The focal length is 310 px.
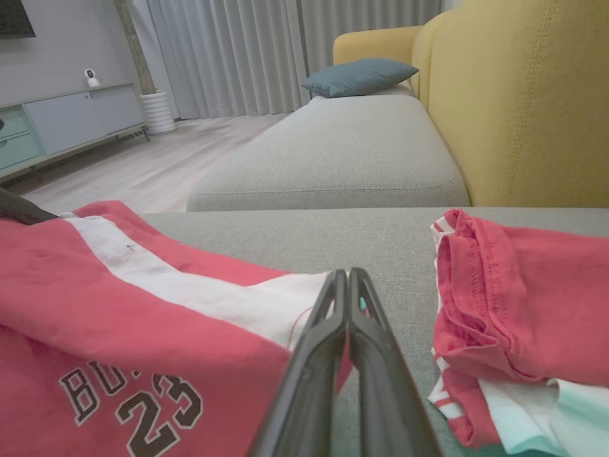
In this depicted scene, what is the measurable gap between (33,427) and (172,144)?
2.974 meters

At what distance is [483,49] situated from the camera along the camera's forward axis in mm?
525

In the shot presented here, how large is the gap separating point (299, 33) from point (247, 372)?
12.519 ft

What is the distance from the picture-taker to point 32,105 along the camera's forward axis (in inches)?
83.75

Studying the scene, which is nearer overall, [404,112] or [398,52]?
[404,112]

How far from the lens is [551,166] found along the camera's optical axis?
1.320ft

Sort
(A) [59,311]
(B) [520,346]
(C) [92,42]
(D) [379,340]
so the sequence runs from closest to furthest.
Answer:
1. (D) [379,340]
2. (B) [520,346]
3. (A) [59,311]
4. (C) [92,42]

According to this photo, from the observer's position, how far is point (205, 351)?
11.1 cm

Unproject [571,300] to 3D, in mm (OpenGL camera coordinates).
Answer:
(144, -38, -148)

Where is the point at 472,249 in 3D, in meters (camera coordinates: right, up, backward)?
(0.101, -0.012, -0.177)

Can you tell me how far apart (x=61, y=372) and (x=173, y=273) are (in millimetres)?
70

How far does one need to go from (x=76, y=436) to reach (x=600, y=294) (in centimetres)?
26.5

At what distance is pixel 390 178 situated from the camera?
55.3 cm

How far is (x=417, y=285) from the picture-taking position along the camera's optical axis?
0.223 m

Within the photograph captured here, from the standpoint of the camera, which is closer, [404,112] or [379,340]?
[379,340]

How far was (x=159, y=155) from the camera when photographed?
2.530 metres

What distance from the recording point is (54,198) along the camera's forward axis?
75.18 inches

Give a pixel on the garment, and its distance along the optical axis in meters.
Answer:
(84,317), 0.145 meters
